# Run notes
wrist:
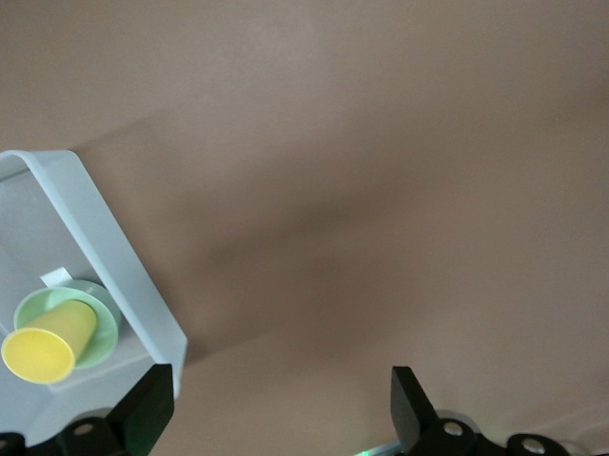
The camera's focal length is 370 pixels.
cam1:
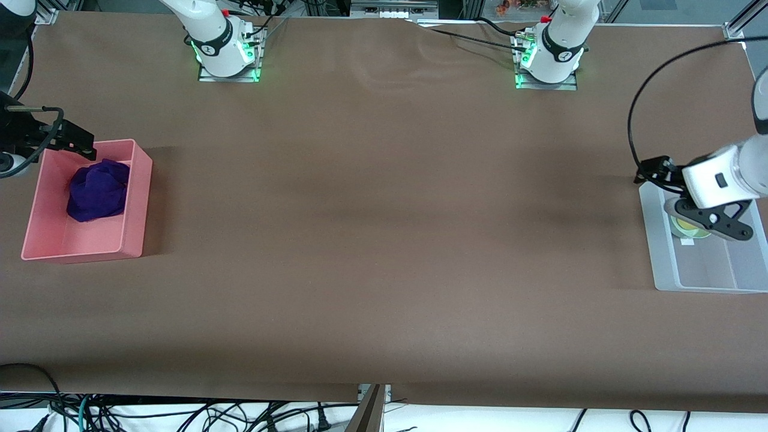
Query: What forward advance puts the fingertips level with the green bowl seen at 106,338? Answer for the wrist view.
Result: 12.7 inches
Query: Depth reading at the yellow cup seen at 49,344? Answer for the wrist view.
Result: 16.4 inches
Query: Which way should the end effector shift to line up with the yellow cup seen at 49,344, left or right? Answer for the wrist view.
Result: Left
